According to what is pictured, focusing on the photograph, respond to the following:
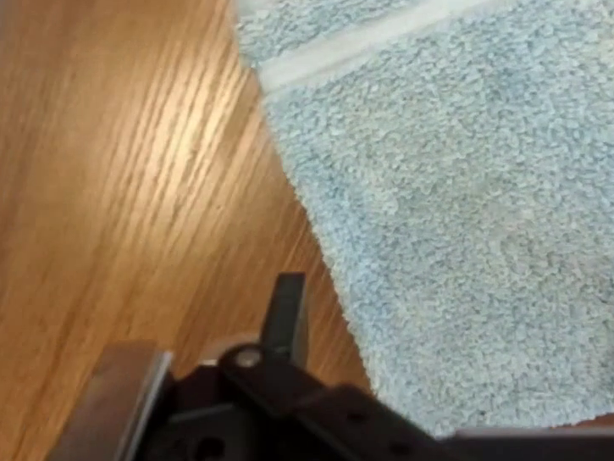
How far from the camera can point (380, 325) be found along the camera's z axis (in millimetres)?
230

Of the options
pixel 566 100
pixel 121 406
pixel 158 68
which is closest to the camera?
pixel 121 406

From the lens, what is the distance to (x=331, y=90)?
213mm

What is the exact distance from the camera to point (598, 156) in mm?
199

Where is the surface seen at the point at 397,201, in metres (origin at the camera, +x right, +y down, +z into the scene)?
(0.032, -0.010, 0.219)

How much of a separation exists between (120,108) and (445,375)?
0.158 metres

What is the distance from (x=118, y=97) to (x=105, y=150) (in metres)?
0.021

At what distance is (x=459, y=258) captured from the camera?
0.718 ft

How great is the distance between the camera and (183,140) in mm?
241

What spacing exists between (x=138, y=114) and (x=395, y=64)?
0.100m

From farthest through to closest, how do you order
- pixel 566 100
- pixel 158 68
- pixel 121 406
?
pixel 158 68
pixel 566 100
pixel 121 406

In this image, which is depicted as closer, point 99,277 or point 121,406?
point 121,406

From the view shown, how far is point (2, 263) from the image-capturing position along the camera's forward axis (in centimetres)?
27.0

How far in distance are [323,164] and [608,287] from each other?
0.110 metres

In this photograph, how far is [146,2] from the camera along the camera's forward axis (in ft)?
0.761

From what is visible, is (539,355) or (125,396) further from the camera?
(539,355)

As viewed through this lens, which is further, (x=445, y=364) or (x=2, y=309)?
(x=2, y=309)

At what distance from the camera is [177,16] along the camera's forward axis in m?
0.231

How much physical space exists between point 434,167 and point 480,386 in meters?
0.083

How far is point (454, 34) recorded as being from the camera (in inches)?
7.84

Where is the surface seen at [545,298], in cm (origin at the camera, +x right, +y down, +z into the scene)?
(8.5, 2.4, 21.5)

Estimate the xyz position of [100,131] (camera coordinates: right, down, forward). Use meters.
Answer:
(-0.078, -0.038, 0.247)

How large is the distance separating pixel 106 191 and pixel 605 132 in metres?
0.186
